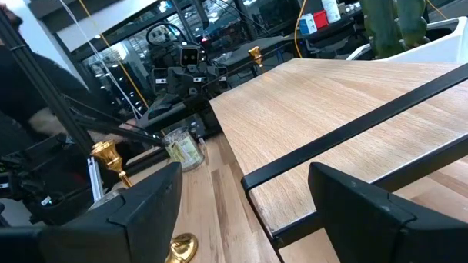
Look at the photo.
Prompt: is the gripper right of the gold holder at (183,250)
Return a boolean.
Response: true

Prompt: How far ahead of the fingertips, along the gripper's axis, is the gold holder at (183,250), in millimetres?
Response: ~178 millimetres

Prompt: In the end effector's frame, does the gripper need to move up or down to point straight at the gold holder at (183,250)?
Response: down

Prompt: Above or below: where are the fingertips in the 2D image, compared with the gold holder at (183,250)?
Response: above

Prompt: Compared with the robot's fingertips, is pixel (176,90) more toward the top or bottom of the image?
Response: top

